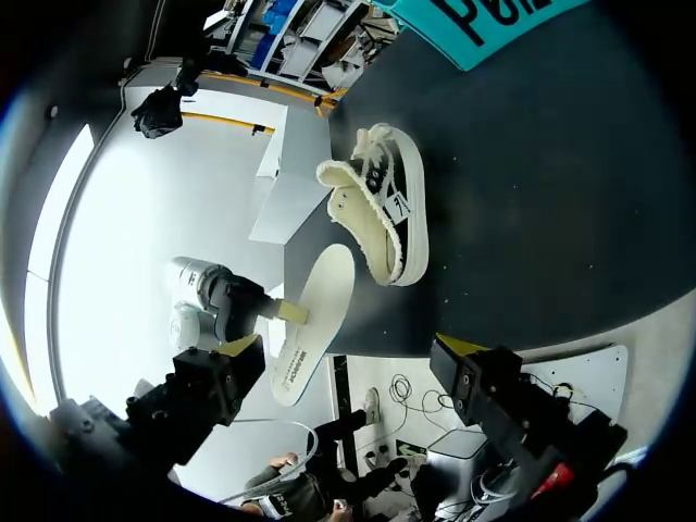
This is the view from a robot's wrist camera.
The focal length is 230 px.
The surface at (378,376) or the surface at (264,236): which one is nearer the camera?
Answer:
the surface at (264,236)
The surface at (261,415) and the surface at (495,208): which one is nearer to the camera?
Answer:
the surface at (495,208)
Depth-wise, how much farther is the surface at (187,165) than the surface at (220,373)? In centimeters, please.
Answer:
135.5 centimeters
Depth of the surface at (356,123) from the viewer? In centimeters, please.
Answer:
48.3 centimeters
